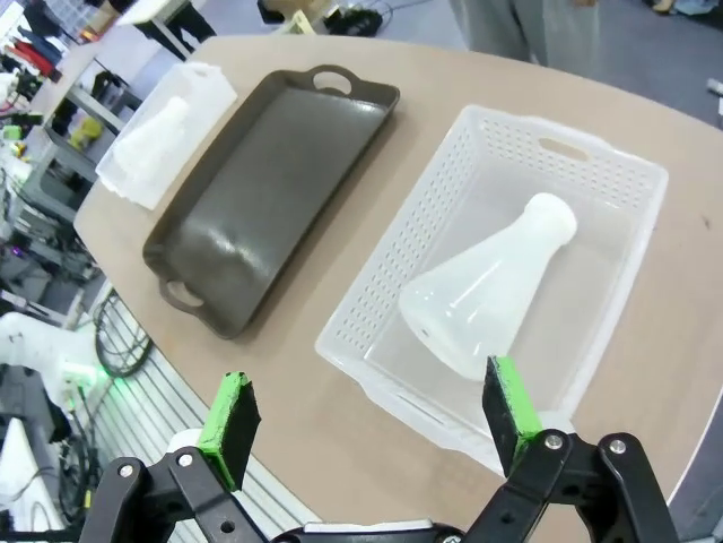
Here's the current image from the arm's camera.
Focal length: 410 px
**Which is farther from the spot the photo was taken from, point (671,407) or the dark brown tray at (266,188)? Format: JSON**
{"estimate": "dark brown tray at (266,188)"}

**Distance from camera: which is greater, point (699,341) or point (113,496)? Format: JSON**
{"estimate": "point (699,341)"}

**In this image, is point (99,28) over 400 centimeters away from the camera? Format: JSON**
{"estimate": true}

